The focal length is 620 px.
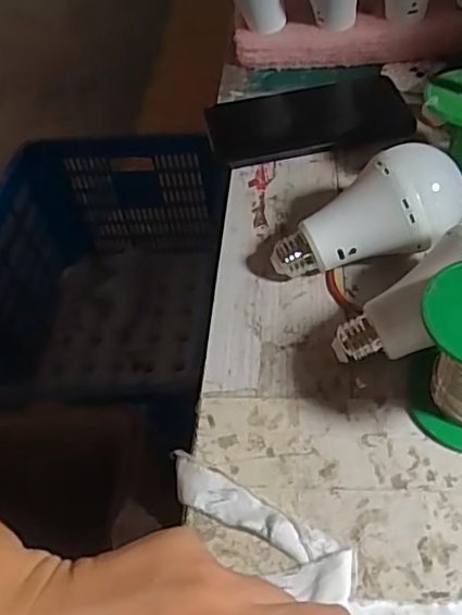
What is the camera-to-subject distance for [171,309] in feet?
4.36

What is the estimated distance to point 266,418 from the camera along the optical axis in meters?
0.32

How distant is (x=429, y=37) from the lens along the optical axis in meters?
0.53

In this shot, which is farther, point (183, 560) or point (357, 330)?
point (357, 330)

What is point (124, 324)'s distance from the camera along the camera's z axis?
1.33 m

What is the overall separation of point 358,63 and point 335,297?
281mm

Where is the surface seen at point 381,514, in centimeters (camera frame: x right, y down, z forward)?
(7.0, 9.6, 28.5)

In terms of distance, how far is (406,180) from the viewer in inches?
13.93

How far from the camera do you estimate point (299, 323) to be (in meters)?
0.36

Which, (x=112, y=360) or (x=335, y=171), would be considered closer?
(x=335, y=171)

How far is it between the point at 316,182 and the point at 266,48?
0.17m

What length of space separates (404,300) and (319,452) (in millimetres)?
92

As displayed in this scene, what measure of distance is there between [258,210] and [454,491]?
0.23m

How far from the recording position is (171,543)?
21.6 cm

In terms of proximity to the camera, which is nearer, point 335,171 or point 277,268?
point 277,268

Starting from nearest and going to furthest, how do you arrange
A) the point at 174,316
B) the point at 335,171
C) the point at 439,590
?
1. the point at 439,590
2. the point at 335,171
3. the point at 174,316

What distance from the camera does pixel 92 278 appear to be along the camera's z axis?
1.39 m

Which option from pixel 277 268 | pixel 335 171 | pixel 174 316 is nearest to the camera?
pixel 277 268

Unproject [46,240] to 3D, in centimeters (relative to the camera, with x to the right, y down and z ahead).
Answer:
(-41.4, -15.1, 141.3)

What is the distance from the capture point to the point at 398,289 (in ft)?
1.07

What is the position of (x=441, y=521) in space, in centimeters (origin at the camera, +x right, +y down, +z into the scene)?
(9.7, 9.8, 28.0)

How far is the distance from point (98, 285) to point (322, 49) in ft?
3.04

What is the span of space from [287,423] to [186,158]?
1.04 meters
